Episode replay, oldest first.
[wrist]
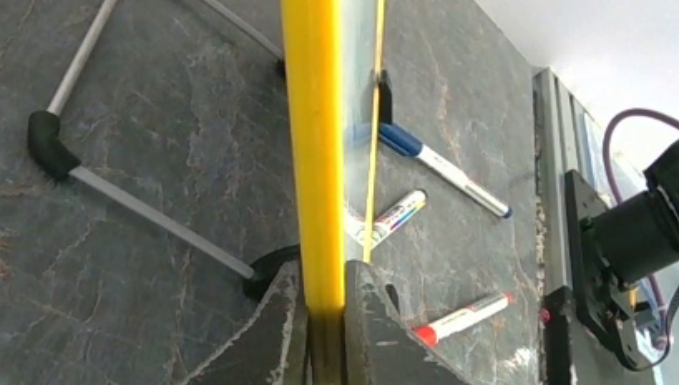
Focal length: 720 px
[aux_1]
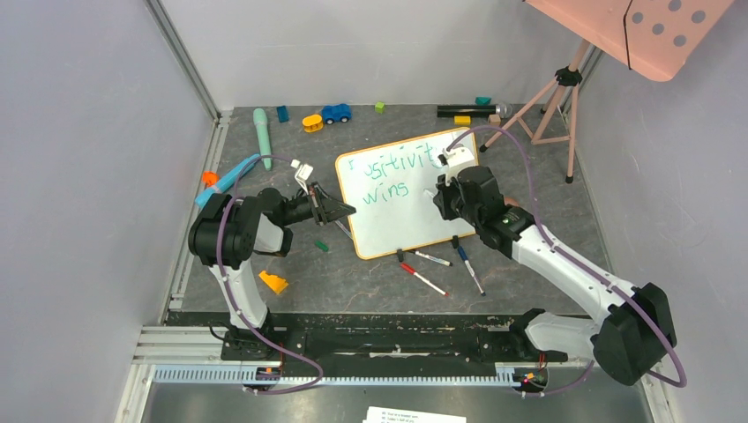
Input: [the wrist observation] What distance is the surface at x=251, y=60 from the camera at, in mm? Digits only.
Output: 385
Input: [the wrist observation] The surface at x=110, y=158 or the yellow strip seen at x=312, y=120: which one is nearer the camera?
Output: yellow strip seen at x=312, y=120
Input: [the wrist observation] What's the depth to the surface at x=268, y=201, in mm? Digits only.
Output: 333
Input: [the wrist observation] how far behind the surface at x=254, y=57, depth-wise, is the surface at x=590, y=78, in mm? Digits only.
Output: 454
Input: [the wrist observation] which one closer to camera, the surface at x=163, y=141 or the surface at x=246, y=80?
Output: surface at x=163, y=141
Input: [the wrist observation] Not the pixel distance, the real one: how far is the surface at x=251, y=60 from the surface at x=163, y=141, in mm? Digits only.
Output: 101
